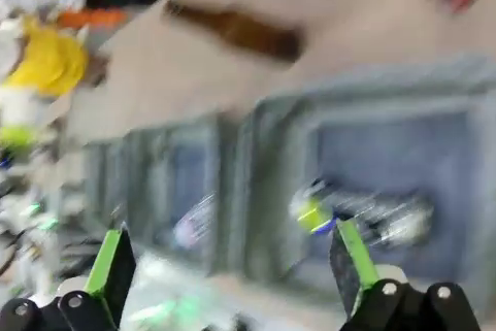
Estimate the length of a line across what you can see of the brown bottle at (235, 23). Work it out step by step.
Physical size: about 4.3 cm
Edge pixels: (228, 44), (240, 10)
Apparent size = sqrt((240 - 228)^2 + (44 - 10)^2) = 36 px
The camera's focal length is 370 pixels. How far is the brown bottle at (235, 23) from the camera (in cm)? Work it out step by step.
Depth = focal length * physical size / apparent size = 370 * 4.3 / 36 = 44.2 cm
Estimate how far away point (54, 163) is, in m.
2.216
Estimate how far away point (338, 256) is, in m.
0.128
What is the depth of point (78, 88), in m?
2.301
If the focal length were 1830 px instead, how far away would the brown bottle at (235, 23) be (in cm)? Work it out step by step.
Depth = focal length * physical size / apparent size = 1830 * 4.3 / 36 = 218.6 cm
